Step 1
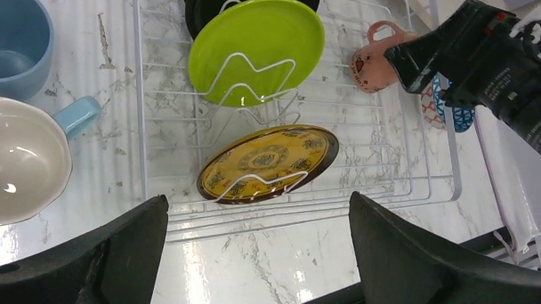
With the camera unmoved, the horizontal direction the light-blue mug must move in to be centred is right.
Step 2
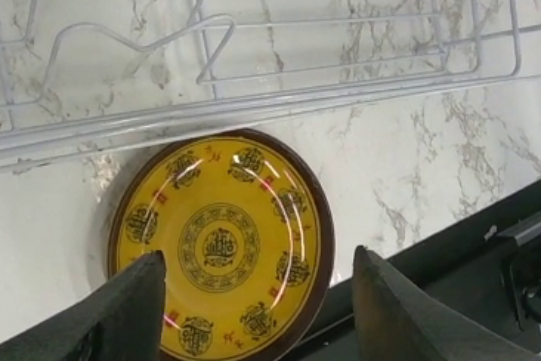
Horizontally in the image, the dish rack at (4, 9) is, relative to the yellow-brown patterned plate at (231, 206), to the left.
